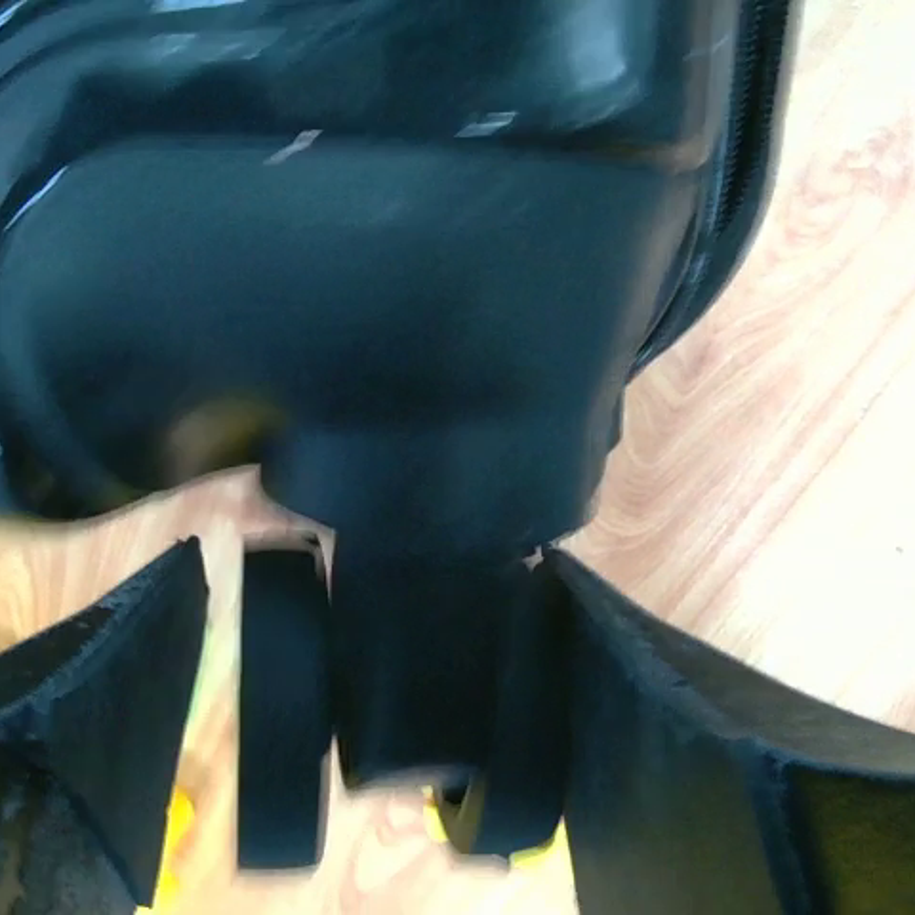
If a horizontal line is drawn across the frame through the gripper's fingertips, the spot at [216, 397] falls above it.
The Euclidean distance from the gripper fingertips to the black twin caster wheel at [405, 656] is 4.7 centimetres.
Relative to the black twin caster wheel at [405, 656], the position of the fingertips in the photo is higher.
